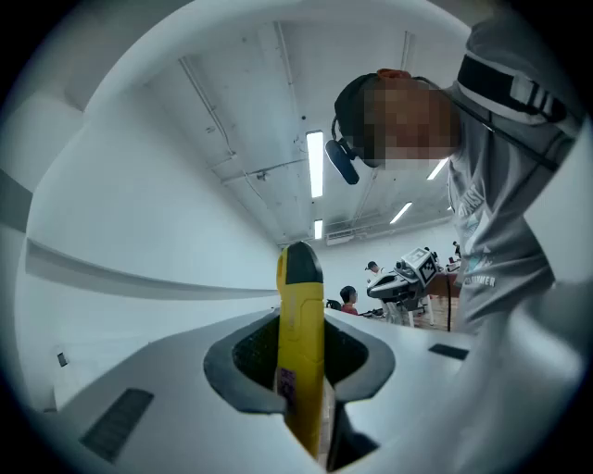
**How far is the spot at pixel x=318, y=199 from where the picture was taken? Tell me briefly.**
The camera is 3.12 m from the spot at pixel x=318, y=199.

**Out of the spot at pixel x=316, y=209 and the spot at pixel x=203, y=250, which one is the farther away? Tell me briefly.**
It would be the spot at pixel x=316, y=209.

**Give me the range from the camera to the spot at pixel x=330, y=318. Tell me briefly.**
0.08 m.

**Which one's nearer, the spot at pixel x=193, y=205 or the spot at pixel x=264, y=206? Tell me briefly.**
It's the spot at pixel x=193, y=205.

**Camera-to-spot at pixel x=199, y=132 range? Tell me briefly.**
Maybe 1.14 m.

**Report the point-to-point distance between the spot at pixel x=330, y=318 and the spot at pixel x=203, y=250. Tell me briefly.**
That's roughly 1.52 m.

